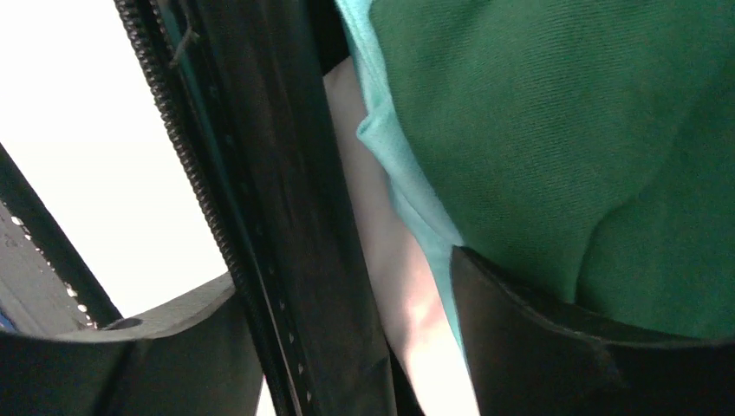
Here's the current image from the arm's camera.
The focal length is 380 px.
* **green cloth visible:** Y
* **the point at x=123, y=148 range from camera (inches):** 7.8
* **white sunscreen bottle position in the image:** Not in view
